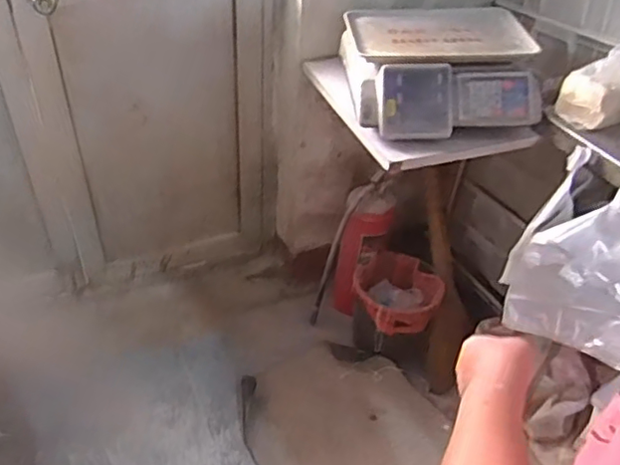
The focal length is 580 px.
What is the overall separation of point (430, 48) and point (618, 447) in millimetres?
1048

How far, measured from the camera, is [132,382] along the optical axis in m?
1.61

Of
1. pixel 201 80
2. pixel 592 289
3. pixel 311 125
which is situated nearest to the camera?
pixel 592 289

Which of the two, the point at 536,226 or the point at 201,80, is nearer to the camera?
the point at 536,226

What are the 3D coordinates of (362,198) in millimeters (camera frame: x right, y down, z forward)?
(132, -89, 1670)

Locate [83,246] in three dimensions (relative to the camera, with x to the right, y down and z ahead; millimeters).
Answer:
(-678, 42, 1638)

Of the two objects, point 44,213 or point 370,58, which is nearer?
point 370,58

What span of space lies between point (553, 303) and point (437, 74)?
19.13 inches

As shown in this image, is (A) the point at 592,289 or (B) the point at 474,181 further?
(B) the point at 474,181

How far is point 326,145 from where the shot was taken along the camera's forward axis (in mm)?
1667

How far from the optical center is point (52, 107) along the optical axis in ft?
4.52

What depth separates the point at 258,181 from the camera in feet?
5.66

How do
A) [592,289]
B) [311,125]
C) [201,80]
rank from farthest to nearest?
[311,125] → [201,80] → [592,289]

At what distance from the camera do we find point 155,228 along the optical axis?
1.71 meters

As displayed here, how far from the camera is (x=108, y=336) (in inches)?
68.24

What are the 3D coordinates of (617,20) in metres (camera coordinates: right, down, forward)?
(0.607, -0.424, 1.328)

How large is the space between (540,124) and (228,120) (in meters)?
0.75

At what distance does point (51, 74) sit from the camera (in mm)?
1323

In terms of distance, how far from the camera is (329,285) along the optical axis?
1.83 m

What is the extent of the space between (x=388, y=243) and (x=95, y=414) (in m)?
0.97

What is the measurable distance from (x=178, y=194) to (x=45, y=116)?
0.43 meters

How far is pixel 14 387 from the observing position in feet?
5.10

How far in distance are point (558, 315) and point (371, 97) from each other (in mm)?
546
